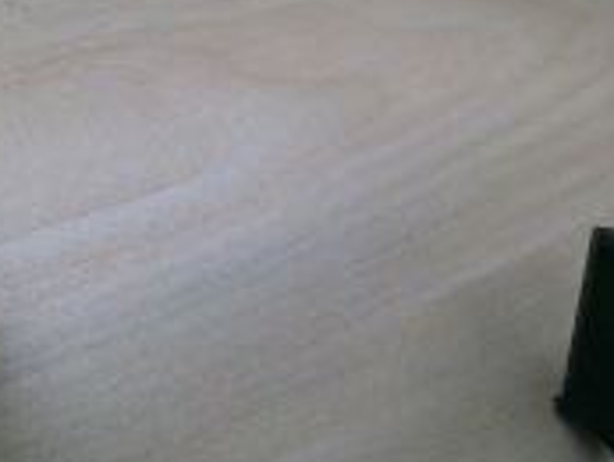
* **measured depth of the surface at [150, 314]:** 0.103 m
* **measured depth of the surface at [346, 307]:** 0.108 m
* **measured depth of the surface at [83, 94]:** 0.119 m
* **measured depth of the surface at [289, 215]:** 0.113 m
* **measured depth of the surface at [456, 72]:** 0.130 m
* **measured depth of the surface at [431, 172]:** 0.120 m
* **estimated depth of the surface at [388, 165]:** 0.120 m
